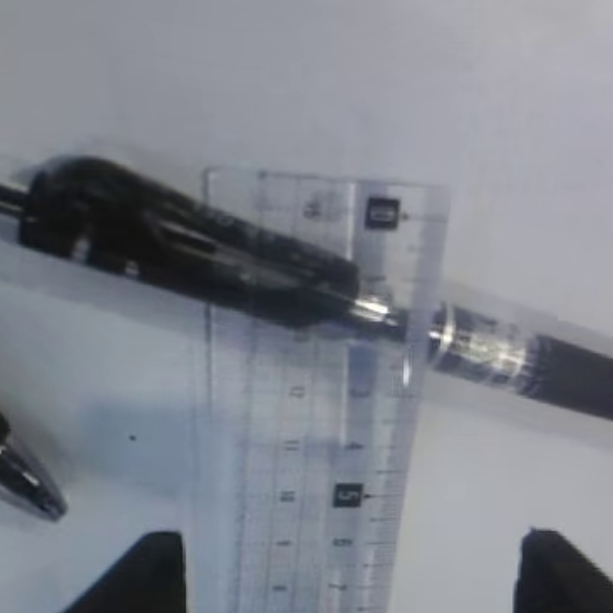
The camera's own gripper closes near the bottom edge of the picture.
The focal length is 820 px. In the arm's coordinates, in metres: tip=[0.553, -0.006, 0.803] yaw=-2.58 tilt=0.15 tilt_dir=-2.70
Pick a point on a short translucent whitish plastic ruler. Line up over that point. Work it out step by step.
Short translucent whitish plastic ruler: at (315, 406)
Where the gripper would land: (326, 490)
Offset right in the picture ≈ -0.002 m
Offset up in the picture ≈ 0.017 m
Picture right, in the arm's axes = (cos(yaw), sin(yaw)) = (cos(-2.58), sin(-2.58)) = (-0.846, -0.533)
Picture up, in the arm's axes = (-sin(yaw), cos(yaw)) = (0.533, -0.846)
Move = offset right · picture right + offset up · picture up = -0.002 · (-0.846, -0.533) + 0.017 · (0.533, -0.846) = (0.011, -0.013) m
Goal = tip + move = (0.553, -0.006) + (0.011, -0.013) = (0.564, -0.019) m
Length of the move = √(0.011² + (-0.013)²) = 0.017 m
Lined up already (within 0.02 m)? 0.017 < 0.02, so yes
